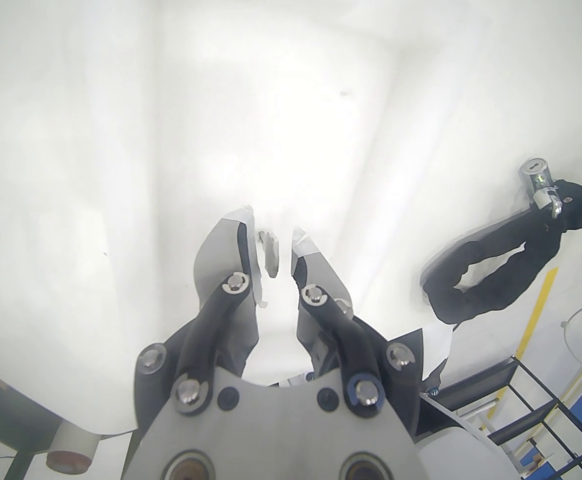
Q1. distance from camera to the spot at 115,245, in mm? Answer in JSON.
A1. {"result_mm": 156}

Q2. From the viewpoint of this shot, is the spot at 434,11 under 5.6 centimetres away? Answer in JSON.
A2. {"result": false}

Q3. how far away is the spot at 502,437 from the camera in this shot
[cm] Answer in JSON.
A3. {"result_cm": 162.5}

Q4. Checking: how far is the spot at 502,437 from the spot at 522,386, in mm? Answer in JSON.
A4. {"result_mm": 703}

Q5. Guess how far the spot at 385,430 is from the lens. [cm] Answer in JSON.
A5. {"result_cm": 5.5}

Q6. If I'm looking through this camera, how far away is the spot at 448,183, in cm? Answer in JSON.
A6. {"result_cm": 19.7}

